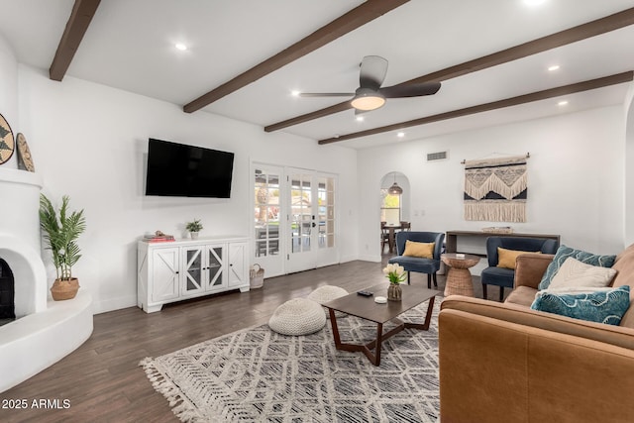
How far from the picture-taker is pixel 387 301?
2.80 m

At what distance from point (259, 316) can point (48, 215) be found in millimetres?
2460

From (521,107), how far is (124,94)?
18.2 ft

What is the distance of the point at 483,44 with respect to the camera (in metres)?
2.81

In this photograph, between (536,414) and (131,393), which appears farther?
(131,393)

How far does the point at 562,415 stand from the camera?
1.14 meters

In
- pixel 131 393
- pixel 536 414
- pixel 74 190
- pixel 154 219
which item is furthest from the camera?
pixel 154 219

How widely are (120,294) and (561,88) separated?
6.09 m

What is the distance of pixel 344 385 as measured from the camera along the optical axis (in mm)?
2146

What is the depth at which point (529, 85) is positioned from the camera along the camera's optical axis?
3.77m

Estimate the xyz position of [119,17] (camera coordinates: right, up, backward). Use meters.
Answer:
(-1.58, 1.56, -2.45)

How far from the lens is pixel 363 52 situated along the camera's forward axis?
3.00 meters

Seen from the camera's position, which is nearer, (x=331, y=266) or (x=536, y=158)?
(x=536, y=158)

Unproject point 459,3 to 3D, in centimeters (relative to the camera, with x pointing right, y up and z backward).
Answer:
(106, 155, -228)

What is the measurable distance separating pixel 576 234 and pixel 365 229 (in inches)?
156

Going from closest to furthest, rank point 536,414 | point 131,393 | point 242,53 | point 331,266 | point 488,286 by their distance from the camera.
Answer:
point 536,414 → point 131,393 → point 242,53 → point 488,286 → point 331,266

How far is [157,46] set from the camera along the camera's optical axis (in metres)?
2.88

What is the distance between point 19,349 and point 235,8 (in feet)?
9.77

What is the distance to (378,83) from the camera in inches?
124

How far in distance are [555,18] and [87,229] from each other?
16.7 ft

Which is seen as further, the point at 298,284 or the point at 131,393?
the point at 298,284

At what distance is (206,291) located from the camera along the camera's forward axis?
424 centimetres

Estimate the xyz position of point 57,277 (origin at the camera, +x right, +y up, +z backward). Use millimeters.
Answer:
(-2743, -703, -3240)
